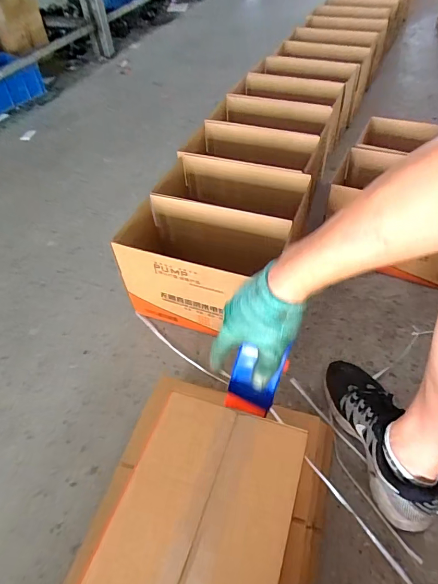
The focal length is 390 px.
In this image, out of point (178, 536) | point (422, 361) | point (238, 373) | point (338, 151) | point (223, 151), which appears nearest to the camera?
point (178, 536)

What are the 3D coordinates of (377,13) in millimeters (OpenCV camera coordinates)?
(692, -1217, 1694)

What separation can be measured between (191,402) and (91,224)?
2.841ft

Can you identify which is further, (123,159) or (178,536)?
(123,159)

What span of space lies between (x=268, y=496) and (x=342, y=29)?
1.73 m

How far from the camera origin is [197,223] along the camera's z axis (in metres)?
0.88

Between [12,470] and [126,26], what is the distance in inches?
93.83

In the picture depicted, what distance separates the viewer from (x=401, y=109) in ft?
4.91

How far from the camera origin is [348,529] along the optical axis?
610mm

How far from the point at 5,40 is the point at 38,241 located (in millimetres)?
1405

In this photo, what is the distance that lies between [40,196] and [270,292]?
1061mm

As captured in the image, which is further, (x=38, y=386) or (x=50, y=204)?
(x=50, y=204)

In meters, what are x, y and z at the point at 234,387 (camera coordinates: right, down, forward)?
(0.020, 0.123, 0.500)

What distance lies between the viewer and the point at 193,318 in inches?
33.17

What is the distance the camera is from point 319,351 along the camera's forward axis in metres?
0.83

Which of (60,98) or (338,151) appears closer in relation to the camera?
(338,151)

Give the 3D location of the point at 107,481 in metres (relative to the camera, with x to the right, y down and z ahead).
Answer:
(-0.199, 0.337, 0.690)

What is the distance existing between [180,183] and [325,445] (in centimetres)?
72.1

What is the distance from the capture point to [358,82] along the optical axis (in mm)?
1352

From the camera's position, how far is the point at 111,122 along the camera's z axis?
155.2cm

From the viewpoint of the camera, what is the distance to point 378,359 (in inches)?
31.96

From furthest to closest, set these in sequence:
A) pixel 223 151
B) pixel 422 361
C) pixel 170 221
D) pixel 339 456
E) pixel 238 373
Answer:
pixel 223 151, pixel 170 221, pixel 422 361, pixel 339 456, pixel 238 373

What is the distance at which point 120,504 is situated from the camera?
393 millimetres
